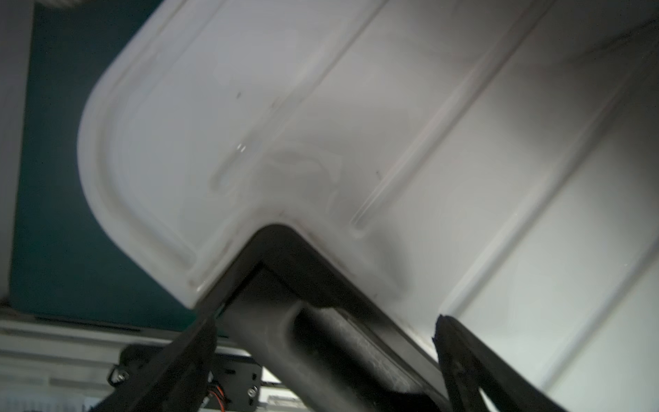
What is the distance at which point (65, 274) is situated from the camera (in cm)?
32.8

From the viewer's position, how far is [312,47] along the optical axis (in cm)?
11.1

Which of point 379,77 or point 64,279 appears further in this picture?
point 64,279

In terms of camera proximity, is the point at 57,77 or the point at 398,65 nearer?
the point at 398,65

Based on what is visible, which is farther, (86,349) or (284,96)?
(86,349)

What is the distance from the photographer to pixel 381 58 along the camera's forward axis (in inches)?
4.47

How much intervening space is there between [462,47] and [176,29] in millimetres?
139

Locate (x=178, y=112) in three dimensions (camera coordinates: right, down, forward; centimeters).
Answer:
(-7.3, -4.2, 11.0)

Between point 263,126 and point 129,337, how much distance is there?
0.401m

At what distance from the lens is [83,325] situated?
12.96 inches

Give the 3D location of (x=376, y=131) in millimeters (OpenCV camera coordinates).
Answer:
(23, -35, 116)

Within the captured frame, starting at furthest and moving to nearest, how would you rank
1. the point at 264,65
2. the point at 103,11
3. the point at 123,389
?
the point at 103,11 > the point at 264,65 > the point at 123,389

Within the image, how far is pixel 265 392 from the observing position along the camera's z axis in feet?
1.092

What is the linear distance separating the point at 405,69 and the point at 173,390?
6.11 inches

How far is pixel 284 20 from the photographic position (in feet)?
0.365

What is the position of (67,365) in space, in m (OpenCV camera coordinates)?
(-0.372, 0.212, 0.331)

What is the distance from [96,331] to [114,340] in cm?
2.7

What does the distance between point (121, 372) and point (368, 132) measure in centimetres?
44.9

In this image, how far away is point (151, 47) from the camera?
10.9 cm

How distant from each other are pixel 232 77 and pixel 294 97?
0.101ft

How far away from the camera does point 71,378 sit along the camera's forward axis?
33.2cm

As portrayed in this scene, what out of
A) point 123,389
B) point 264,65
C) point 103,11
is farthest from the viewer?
point 103,11

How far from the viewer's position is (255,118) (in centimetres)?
11.1
